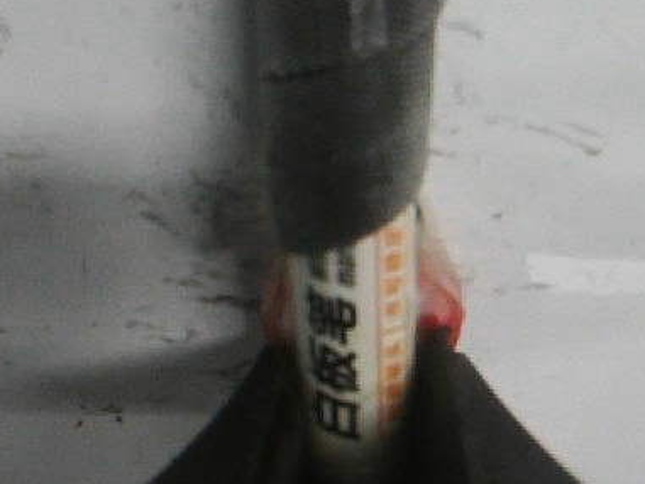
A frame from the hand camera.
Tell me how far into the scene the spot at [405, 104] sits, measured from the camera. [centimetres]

8.9

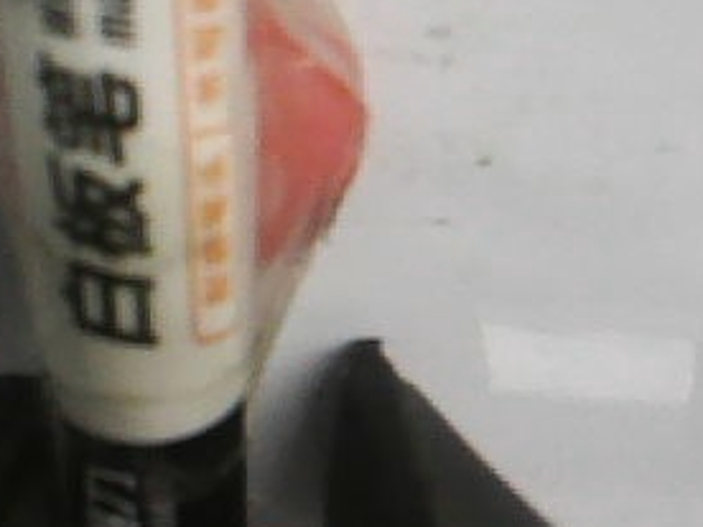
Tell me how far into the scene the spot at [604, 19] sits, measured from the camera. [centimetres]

11.1

